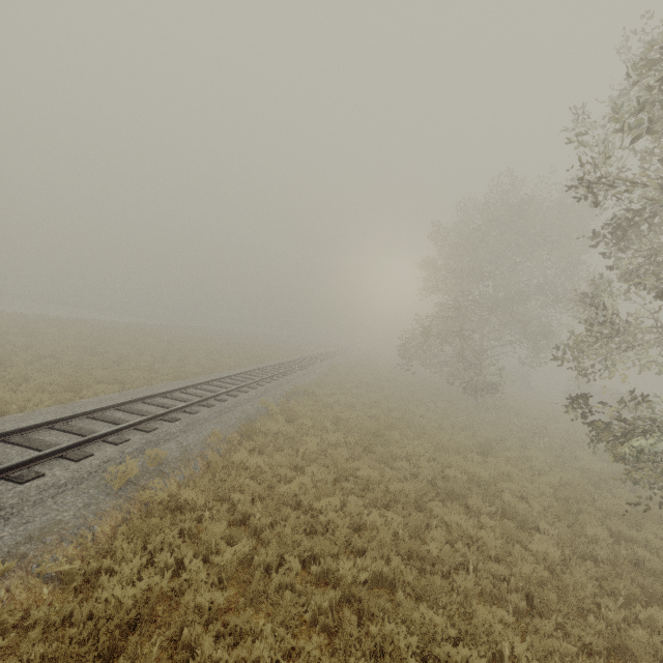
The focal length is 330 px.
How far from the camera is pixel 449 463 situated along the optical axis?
11500 mm

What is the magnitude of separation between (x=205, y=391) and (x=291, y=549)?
32.9ft

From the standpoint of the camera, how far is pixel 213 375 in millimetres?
19125

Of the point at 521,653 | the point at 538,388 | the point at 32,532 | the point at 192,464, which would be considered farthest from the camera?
the point at 538,388

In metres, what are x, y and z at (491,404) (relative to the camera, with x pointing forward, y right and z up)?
(27.00, 13.04, -5.95)

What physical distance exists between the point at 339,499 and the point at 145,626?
4.34 metres

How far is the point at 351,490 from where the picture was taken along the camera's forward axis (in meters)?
8.98

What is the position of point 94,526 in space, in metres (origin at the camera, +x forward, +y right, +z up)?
(5.68, -4.06, -3.35)

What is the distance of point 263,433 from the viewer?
12180mm

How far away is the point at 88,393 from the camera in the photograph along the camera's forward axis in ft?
40.3

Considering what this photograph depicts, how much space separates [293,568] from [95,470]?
186 inches

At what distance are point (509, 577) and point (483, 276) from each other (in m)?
20.3

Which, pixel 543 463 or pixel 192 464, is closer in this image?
pixel 192 464

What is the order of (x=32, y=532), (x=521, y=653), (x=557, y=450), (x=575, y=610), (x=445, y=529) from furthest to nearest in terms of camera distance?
(x=557, y=450)
(x=445, y=529)
(x=575, y=610)
(x=32, y=532)
(x=521, y=653)

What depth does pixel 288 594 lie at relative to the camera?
4.84m

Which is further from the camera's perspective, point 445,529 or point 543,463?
point 543,463

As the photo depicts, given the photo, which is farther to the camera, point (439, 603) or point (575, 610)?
point (575, 610)

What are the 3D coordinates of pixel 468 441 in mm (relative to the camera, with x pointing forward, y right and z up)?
(14305, 5923, -4761)

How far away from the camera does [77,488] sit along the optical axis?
6430 millimetres

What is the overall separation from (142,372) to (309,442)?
11.4 metres

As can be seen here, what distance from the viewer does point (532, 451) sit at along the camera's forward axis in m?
14.1

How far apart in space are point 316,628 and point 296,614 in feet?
1.11

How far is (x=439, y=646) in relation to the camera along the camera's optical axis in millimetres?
4762
